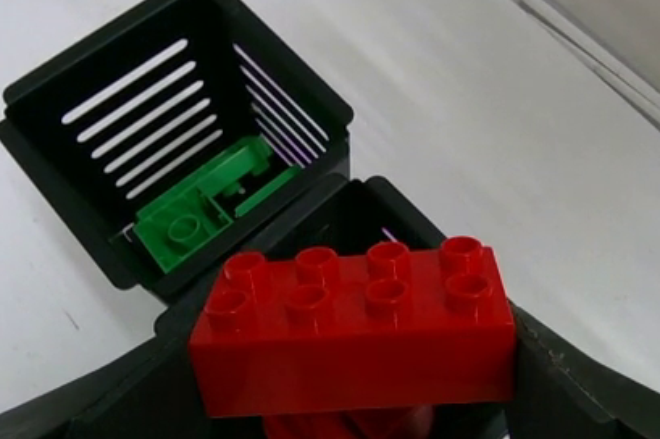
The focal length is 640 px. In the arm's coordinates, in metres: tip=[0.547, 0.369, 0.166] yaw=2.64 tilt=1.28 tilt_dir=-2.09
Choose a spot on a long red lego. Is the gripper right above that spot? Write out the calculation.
Long red lego: pixel (394, 325)
Going straight down, the gripper lands at: (358, 322)
Error right in the image ≈ 0.006 m
Error up in the image ≈ -0.008 m
Image right, in the arm's axes = (cos(yaw), sin(yaw)) = (cos(2.64), sin(2.64)) = (-0.877, 0.481)
Image up, in the arm's axes = (-sin(yaw), cos(yaw)) = (-0.481, -0.877)
Move = error right · image right + error up · image up = 0.006 · (-0.877, 0.481) + (-0.008) · (-0.481, -0.877) = (-0.001, 0.010) m
Goal = tip + move = (0.547, 0.369) + (-0.001, 0.010) = (0.546, 0.379) m
Distance to move = √((-0.001)² + 0.010²) = 0.010 m
Lined up (within 0.02 m)? 0.010 < 0.02, so yes
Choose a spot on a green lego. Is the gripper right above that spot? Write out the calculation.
Green lego: pixel (181, 220)
Going straight down, the gripper lands at: (358, 322)
Error right in the image ≈ -0.068 m
Error up in the image ≈ 0.065 m
Image right, in the arm's axes = (cos(yaw), sin(yaw)) = (cos(2.64), sin(2.64)) = (-0.877, 0.481)
Image up, in the arm's axes = (-sin(yaw), cos(yaw)) = (-0.481, -0.877)
Move = error right · image right + error up · image up = -0.068 · (-0.877, 0.481) + 0.065 · (-0.481, -0.877) = (0.028, -0.090) m
Goal = tip + move = (0.547, 0.369) + (0.028, -0.090) = (0.575, 0.279) m
Distance to move = √(0.028² + (-0.090)²) = 0.094 m
Lined up (within 0.02 m)? 0.094 ≥ 0.02, so no
